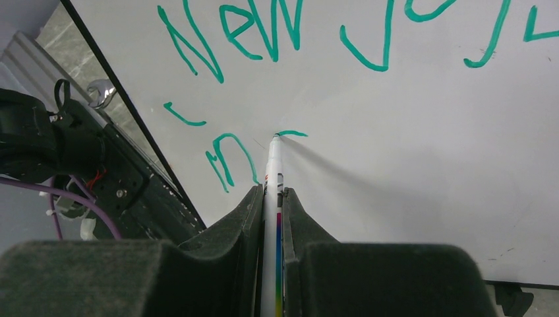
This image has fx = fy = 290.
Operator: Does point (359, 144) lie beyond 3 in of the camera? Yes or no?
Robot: yes
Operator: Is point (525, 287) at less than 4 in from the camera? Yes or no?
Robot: no
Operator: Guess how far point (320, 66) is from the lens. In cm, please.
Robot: Close to 15.6 cm.
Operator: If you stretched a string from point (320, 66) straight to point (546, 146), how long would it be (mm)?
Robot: Straight line: 135 mm.
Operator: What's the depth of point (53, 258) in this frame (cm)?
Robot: 3.2 cm from the camera.
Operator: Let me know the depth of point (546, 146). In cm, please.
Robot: Roughly 15.9 cm from the viewpoint.
